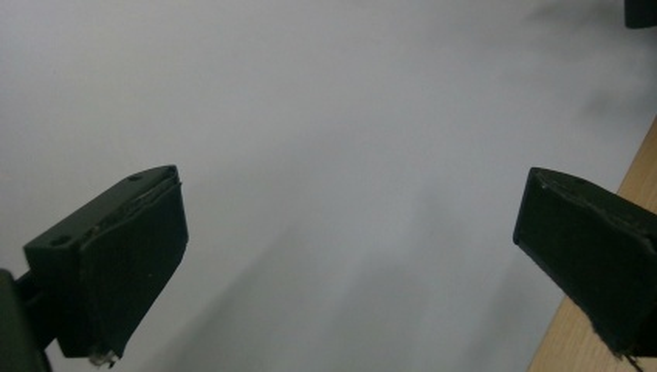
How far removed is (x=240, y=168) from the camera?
14.9 cm

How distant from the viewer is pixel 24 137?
0.158 metres

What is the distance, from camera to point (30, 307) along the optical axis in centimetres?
5.5

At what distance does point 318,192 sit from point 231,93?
0.079 metres

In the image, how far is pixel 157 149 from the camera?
15.5 centimetres

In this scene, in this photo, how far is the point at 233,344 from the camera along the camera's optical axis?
107 mm

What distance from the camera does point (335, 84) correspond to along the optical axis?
18.3cm

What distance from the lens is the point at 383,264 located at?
0.408 feet

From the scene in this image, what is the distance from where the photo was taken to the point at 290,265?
0.405ft

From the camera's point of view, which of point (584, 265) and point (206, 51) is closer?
point (584, 265)

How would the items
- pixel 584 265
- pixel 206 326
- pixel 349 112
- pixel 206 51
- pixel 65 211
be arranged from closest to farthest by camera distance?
pixel 584 265 < pixel 206 326 < pixel 65 211 < pixel 349 112 < pixel 206 51

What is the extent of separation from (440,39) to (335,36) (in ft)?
0.217

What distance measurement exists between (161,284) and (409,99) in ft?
0.477

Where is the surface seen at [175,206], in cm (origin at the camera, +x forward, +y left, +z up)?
(8.6, 3.9, -0.5)

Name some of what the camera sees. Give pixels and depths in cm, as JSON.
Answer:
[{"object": "bare white mat", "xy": [326, 117], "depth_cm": 16.8}]

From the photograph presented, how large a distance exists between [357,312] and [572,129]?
0.144 meters

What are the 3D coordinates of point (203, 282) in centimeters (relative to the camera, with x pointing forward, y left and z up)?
(11.9, 4.4, -3.4)

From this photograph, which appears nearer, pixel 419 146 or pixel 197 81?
pixel 419 146
